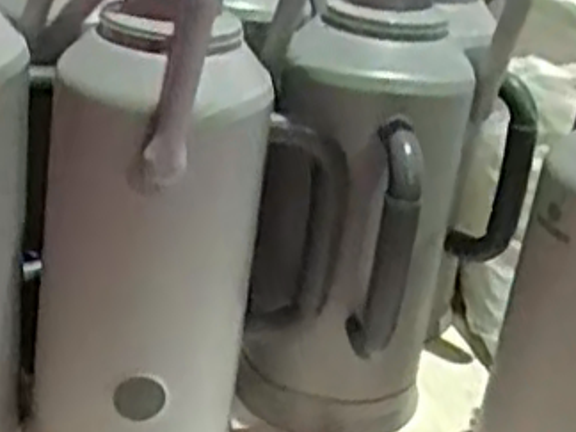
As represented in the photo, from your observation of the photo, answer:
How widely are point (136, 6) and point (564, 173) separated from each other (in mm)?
332

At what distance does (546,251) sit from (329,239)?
16.7 cm

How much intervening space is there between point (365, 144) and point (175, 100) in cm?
17.9

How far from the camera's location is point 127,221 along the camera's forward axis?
0.723 meters

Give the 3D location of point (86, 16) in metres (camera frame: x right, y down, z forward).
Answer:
(-0.159, -0.156, 0.802)

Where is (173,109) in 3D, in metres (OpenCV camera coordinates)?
(-0.074, -0.069, 0.665)

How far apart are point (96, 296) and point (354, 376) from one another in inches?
8.64

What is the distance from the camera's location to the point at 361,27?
0.785 m

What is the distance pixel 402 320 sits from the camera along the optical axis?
824 mm

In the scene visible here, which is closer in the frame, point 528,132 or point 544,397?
point 544,397

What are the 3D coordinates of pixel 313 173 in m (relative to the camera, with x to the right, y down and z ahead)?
(0.020, -0.033, 0.803)

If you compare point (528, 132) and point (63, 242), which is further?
point (528, 132)

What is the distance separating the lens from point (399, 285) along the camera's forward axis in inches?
30.97

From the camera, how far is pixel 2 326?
864 millimetres

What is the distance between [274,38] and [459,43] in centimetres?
19.8

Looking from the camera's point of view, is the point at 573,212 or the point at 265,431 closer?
the point at 573,212

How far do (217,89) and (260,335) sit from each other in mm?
243

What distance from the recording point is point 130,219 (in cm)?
72.0

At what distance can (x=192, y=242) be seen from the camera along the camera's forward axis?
2.431 ft

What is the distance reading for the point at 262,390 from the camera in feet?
2.852

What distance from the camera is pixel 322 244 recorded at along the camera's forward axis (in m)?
0.844
